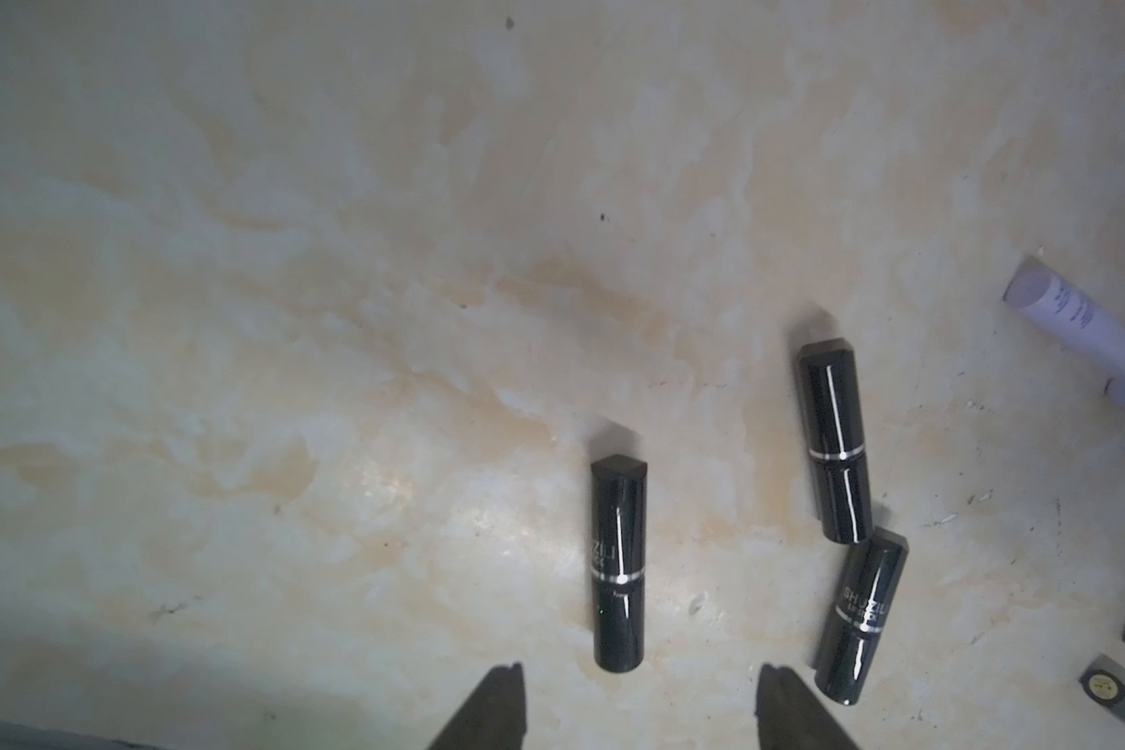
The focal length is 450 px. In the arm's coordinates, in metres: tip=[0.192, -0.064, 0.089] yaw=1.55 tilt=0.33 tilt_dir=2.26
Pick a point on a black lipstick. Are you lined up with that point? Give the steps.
Black lipstick: pixel (619, 472)
Spot straight below the gripper: (575, 513)
Offset right in the image ≈ 0.014 m
Offset up in the image ≈ 0.018 m
Image right, in the arm's axes = (cos(yaw), sin(yaw)) = (cos(1.55), sin(1.55)) = (0.021, 1.000)
Image up, in the arm's axes = (-sin(yaw), cos(yaw)) = (-1.000, 0.021)
Move = offset right × image right + offset up × image up = 0.014 × (0.021, 1.000) + 0.018 × (-1.000, 0.021) = (-0.018, 0.014) m
Target = tip + move = (0.192, -0.064) + (-0.018, 0.014) = (0.174, -0.050) m
Length of the move = √((-0.018)² + 0.014²) = 0.023 m
Lined up (within 0.02 m)? 0.023 ≥ 0.02, so no
